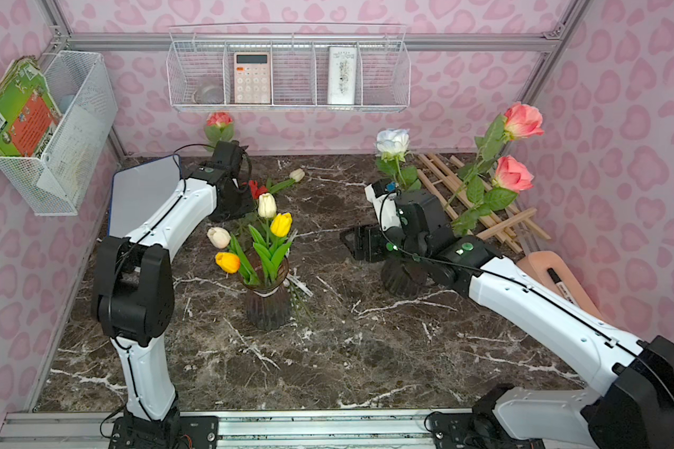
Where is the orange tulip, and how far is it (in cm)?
(229, 263), 64.8 cm
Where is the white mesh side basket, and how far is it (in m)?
(55, 182), 0.737 m
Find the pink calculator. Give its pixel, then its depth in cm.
(252, 81), 95.7 cm
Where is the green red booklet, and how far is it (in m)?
(19, 118), 0.728 m
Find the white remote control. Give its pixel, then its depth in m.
(343, 61), 0.934 m
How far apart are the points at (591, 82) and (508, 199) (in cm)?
44.8
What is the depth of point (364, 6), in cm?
93.8
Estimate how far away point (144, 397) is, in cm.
60.5
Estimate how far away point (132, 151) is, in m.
1.267
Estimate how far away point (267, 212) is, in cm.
73.7
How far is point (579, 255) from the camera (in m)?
0.953
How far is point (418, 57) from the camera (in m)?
1.033
